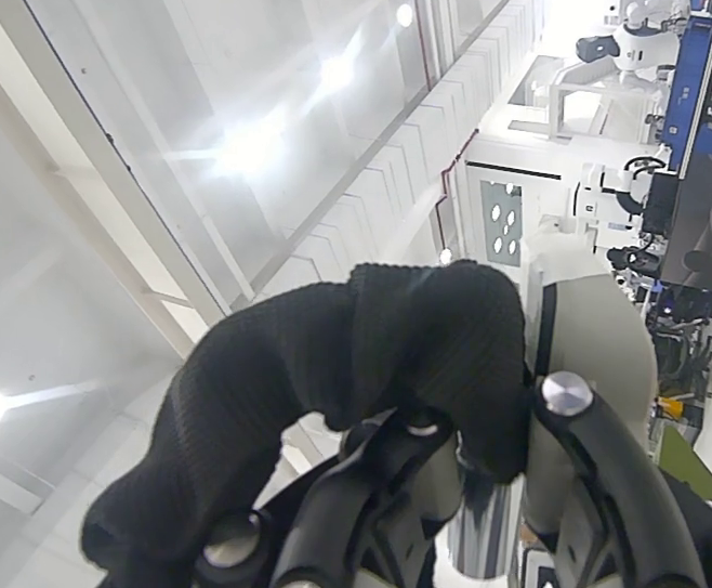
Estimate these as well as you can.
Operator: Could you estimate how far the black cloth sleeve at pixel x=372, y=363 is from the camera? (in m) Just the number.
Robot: 0.09
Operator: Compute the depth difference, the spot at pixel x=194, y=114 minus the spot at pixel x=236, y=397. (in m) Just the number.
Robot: 3.57
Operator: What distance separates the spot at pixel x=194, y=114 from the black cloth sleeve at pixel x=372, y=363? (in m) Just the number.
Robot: 3.91
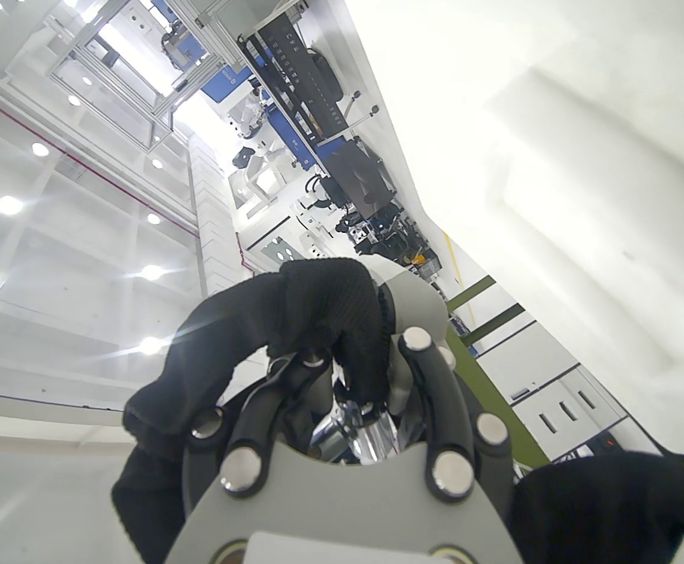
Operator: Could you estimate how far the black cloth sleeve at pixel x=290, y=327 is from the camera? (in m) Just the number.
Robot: 0.09
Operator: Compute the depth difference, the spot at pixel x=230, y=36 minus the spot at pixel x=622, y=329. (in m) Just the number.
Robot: 1.99
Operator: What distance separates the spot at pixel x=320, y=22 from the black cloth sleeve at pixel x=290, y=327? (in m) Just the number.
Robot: 3.29
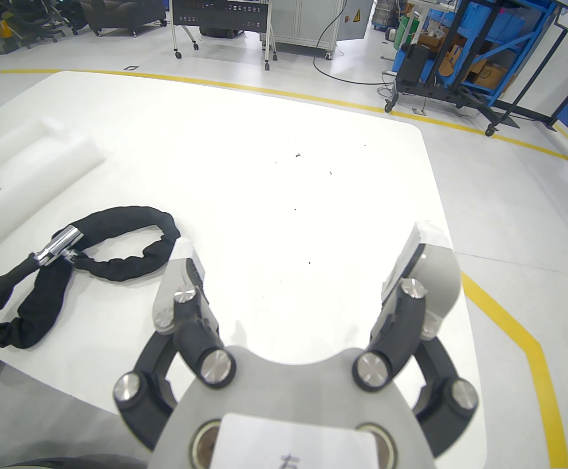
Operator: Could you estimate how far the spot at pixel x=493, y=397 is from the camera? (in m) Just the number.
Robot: 0.72
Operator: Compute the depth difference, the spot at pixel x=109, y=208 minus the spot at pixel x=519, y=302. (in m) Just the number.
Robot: -0.69
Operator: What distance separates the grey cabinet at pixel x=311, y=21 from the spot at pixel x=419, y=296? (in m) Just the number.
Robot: 3.45
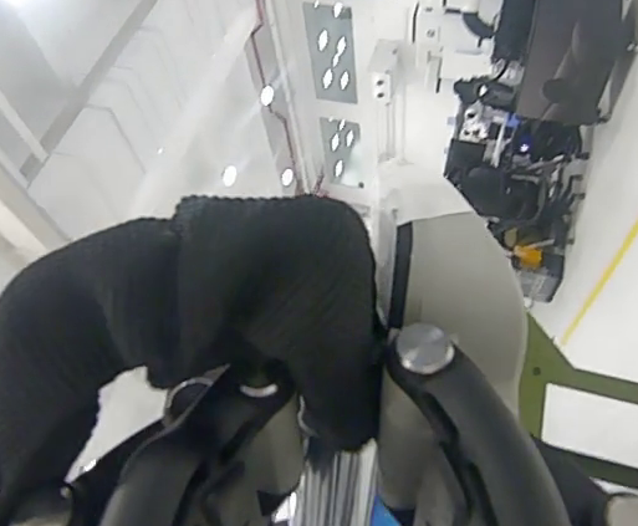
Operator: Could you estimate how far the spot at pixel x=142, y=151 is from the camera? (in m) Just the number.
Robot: 4.20
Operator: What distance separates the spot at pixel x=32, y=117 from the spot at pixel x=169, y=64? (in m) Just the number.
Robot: 1.02
